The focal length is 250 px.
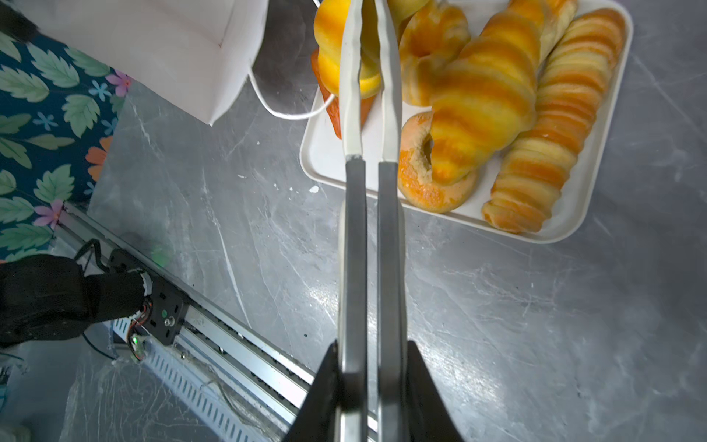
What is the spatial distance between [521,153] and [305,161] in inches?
9.36

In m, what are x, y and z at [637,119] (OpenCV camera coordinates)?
(0.238, -0.079, 0.219)

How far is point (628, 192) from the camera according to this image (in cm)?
21.5

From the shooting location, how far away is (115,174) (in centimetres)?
46.7

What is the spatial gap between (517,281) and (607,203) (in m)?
0.100

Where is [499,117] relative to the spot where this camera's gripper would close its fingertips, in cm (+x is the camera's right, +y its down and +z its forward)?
(9.5, -11.6, 8.5)

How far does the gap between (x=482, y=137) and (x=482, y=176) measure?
0.072m

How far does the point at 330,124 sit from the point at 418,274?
20.4 cm

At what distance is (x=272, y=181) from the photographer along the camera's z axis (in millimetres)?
343

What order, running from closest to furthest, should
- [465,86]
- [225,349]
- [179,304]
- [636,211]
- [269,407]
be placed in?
[465,86]
[636,211]
[269,407]
[225,349]
[179,304]

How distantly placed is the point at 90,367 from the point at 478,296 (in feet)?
2.021

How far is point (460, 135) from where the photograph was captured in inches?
7.55

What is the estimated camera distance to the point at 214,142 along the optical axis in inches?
15.31

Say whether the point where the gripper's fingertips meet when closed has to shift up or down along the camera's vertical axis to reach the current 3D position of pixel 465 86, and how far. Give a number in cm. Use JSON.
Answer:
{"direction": "up", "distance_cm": 13.9}

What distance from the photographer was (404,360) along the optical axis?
2.83 inches

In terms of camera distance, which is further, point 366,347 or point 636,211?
point 636,211

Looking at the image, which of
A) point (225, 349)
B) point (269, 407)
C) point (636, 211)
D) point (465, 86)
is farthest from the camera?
point (225, 349)

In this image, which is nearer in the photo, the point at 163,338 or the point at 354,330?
the point at 354,330

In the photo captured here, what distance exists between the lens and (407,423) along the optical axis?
0.197 feet

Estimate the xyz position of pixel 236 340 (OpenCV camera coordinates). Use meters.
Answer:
(-0.177, 0.158, 0.328)

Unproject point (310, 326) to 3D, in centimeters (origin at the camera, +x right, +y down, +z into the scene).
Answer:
(-7.1, 12.7, 29.7)

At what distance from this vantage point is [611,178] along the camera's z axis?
0.722ft

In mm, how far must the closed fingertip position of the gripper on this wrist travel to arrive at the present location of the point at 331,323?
212

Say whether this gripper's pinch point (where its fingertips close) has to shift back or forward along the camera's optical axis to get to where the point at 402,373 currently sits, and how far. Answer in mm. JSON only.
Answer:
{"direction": "back", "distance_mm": 24}

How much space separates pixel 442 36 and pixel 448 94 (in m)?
0.092

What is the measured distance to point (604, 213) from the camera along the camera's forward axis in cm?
21.8

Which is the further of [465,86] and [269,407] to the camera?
[269,407]
